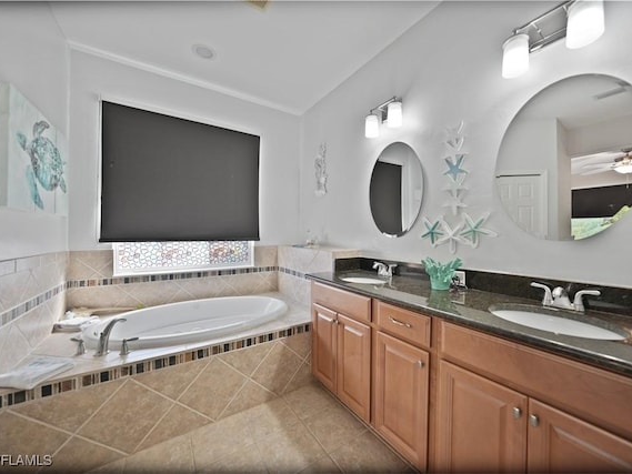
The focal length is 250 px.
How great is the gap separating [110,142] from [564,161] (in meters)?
3.30

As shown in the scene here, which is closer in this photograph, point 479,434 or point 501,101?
point 479,434

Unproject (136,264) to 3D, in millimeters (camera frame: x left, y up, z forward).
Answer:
(1714, -270, 2572)

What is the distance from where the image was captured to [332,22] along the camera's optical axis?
188 cm

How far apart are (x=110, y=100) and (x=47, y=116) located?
25.6 inches

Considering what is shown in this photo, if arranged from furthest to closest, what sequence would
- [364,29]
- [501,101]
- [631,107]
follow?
[364,29] → [501,101] → [631,107]

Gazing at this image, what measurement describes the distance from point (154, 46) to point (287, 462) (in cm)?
319

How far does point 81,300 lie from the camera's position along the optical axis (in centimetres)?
234

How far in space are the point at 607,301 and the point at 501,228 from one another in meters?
0.53

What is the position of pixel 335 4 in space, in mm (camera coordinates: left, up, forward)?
(-148, 1592, 1744)

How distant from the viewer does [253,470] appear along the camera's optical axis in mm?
1380

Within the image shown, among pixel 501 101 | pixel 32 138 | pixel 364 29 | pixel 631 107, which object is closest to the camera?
pixel 631 107

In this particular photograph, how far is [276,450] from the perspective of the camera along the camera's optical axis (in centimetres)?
150

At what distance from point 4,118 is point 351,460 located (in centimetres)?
255

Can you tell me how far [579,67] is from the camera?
1.10 m

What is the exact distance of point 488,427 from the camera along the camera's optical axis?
95 cm

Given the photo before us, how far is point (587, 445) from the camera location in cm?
71

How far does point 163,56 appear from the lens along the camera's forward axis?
7.73 ft

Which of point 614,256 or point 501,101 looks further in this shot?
point 501,101

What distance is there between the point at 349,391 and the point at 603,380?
4.39 feet

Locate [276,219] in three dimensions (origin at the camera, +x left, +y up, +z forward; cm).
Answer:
(48, 22, 321)

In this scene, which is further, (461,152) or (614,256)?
(461,152)

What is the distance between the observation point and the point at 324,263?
2336 millimetres
